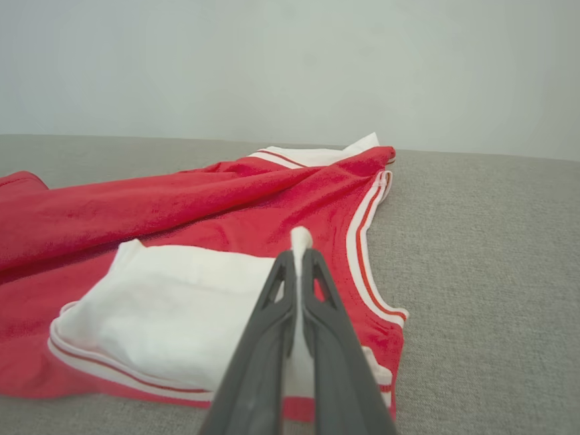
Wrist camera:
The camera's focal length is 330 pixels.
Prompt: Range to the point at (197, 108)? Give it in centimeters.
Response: 64

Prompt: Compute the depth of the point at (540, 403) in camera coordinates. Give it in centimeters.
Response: 14

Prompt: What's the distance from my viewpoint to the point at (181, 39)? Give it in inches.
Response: 23

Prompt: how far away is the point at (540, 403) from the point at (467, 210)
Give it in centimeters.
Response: 16

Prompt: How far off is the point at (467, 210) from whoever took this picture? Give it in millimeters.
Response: 268

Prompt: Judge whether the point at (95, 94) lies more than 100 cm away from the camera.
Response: No

